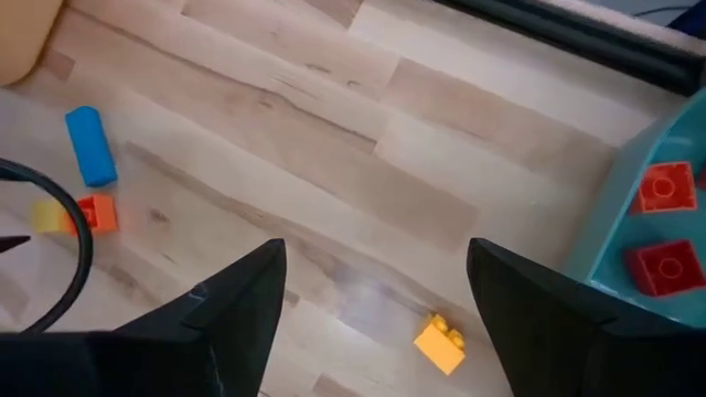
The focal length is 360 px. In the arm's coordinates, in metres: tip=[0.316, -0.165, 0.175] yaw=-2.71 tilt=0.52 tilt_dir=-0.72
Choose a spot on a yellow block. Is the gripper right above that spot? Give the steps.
Yellow block: pixel (439, 342)
Where the gripper would land: (417, 244)
Offset right in the picture ≈ 0.016 m
Offset up in the picture ≈ -0.067 m
Picture right, in the arm's axes = (cos(yaw), sin(yaw)) = (cos(-2.71), sin(-2.71)) = (-0.908, -0.418)
Picture up, in the arm's axes = (-sin(yaw), cos(yaw)) = (0.418, -0.908)
Move = offset right × picture right + offset up × picture up = 0.016 × (-0.908, -0.418) + (-0.067) × (0.418, -0.908) = (-0.043, 0.054) m
New position = tip + move = (0.316, -0.165) + (-0.043, 0.054) = (0.273, -0.111) m
Distance to move = √((-0.043)² + 0.054²) = 0.069 m
Lined up (within 0.02 m)? 0.069 ≥ 0.02, so no
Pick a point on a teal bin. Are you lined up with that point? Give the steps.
Teal bin: pixel (651, 145)
Where the gripper would land: (417, 244)
Offset right in the picture ≈ 0.134 m
Offset up in the picture ≈ 0.057 m
Picture right, in the arm's axes = (cos(yaw), sin(yaw)) = (cos(-2.71), sin(-2.71)) = (-0.908, -0.418)
Picture up, in the arm's axes = (-sin(yaw), cos(yaw)) = (0.418, -0.908)
Move = offset right × picture right + offset up × picture up = 0.134 × (-0.908, -0.418) + 0.057 × (0.418, -0.908) = (-0.098, -0.108) m
New position = tip + move = (0.316, -0.165) + (-0.098, -0.108) = (0.218, -0.273) m
Distance to move = √((-0.098)² + (-0.108)²) = 0.146 m
Lined up (within 0.02 m)? 0.146 ≥ 0.02, so no
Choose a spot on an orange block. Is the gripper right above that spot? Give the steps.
Orange block: pixel (665, 193)
Where the gripper would land: (417, 244)
Offset right in the picture ≈ 0.167 m
Offset up in the picture ≈ 0.035 m
Picture right, in the arm's axes = (cos(yaw), sin(yaw)) = (cos(-2.71), sin(-2.71)) = (-0.908, -0.418)
Picture up, in the arm's axes = (-sin(yaw), cos(yaw)) = (0.418, -0.908)
Move = offset right × picture right + offset up × picture up = 0.167 × (-0.908, -0.418) + 0.035 × (0.418, -0.908) = (-0.137, -0.102) m
New position = tip + move = (0.316, -0.165) + (-0.137, -0.102) = (0.179, -0.267) m
Distance to move = √((-0.137)² + (-0.102)²) = 0.171 m
Lined up (within 0.02 m)? 0.171 ≥ 0.02, so no
